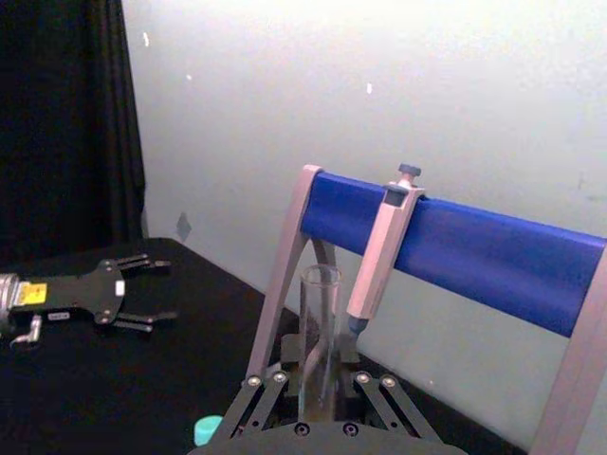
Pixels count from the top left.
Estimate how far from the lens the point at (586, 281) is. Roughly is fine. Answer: 9 in.
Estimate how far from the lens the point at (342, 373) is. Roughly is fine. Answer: 6 in.
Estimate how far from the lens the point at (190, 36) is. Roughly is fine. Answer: 28 in.
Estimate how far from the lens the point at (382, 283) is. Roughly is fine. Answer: 13 in.
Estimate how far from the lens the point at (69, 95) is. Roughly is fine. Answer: 34 in.
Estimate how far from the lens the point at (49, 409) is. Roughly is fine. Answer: 16 in.
